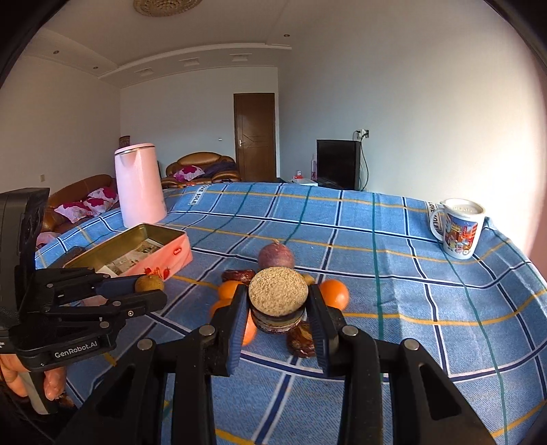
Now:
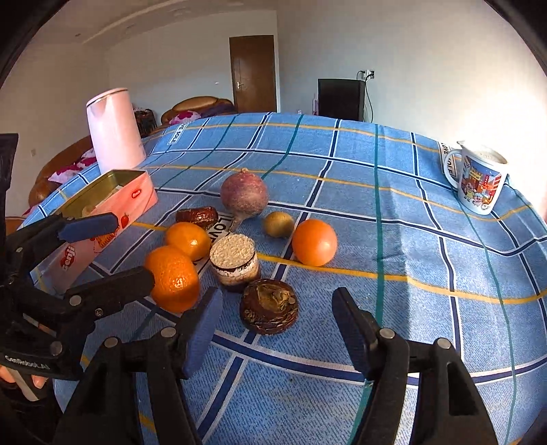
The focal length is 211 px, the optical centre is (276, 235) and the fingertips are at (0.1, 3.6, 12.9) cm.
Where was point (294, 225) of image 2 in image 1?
[315, 284]
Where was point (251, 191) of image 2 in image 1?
[284, 259]
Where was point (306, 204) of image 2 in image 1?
[321, 267]
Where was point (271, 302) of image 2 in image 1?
[309, 334]
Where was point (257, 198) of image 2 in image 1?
[288, 264]
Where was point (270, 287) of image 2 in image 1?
[307, 325]
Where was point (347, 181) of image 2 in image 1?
[351, 247]
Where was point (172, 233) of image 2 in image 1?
[225, 290]
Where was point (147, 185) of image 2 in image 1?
[186, 245]
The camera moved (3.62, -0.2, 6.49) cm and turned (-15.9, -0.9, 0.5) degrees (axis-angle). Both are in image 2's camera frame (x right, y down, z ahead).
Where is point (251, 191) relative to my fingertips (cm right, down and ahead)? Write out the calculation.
In image 1: (284, 259)
Lens distortion: small
Corrected for the turn = (284, 259) rotated by (15.9, 0.9, -0.5) degrees = (287, 200)
Disparity in x = 287 - 251 = 36 px
Pixels from centre = 287 - 276 = 11 px
Depth = (focal length * move right - pixels from centre * move ahead) / disparity = (211 * 3.62 - 11 * 6.49) / 36 = (763.82 - 71.39) / 36 = 692.43 / 36 = 19.2 cm
Right of the camera = (x - centre x) * depth / focal length = (251 - 276) * 19.2 / 211 = -2.3 cm
Down from the camera = (y - centre y) * depth / focal length = (191 - 235) * 19.2 / 211 = -4.0 cm
From the fingertips = (right, down, depth) - fingertips = (-2.3, -4.0, 19.2) - (0.1, 3.6, 12.9) = (-2.4, -7.6, 6.3) cm
Would the fingertips close on that exact spot? no
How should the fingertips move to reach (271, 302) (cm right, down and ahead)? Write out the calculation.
In image 1: (309, 334)
Lens distortion: too large to triangulate
Depth: about 11.8 cm
Right of the camera: about -0.3 cm
Down from the camera: about 3.9 cm
From the fingertips = (right, down, depth) - fingertips = (-0.3, 3.9, 11.8) - (0.1, 3.6, 12.9) = (-0.4, 0.3, -1.1) cm
Would the fingertips close on that exact spot? yes
